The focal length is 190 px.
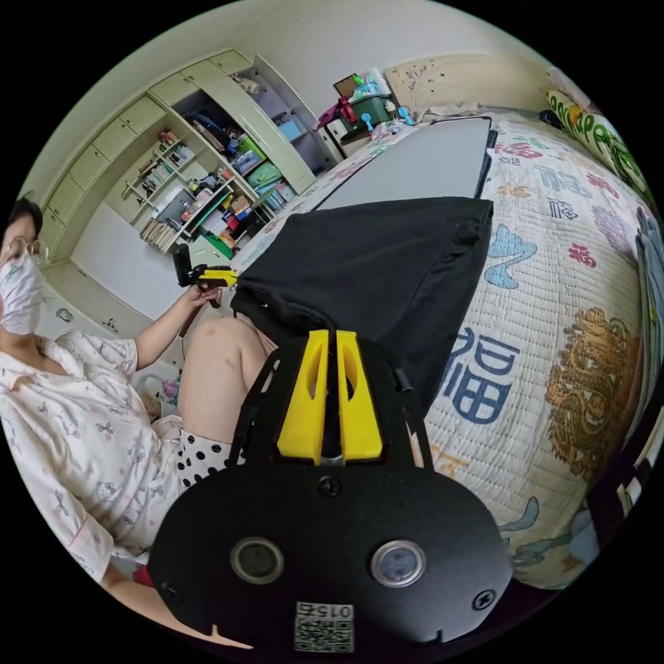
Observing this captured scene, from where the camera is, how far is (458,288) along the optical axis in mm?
240

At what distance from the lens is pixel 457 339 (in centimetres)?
22.5

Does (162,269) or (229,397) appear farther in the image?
(162,269)

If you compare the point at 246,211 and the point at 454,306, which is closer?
the point at 454,306

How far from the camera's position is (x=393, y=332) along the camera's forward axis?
249 mm

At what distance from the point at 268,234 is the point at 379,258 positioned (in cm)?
85.5

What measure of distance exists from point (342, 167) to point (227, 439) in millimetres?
1583

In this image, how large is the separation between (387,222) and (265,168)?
331.7 centimetres

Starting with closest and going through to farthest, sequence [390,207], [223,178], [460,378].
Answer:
[460,378] → [390,207] → [223,178]

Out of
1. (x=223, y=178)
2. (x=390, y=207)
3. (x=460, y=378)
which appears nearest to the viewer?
(x=460, y=378)

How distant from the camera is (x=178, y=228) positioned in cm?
203.4

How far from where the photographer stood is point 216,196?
7.087 feet

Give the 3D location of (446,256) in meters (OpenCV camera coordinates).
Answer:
(0.180, -0.124, 0.256)

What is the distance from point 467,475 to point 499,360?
0.470 feet

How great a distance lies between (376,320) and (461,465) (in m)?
0.214

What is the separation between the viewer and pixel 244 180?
2164mm

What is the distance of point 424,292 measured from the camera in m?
0.255

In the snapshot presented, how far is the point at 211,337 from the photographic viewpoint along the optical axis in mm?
437

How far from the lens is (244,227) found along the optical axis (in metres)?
2.872

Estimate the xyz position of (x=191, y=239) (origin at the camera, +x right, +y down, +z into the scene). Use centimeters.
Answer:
(-211.9, -146.4, 225.5)

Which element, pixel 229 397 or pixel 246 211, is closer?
pixel 229 397

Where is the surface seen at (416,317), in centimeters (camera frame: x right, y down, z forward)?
(11.5, -2.7, 24.8)

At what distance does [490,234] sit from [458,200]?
0.348ft
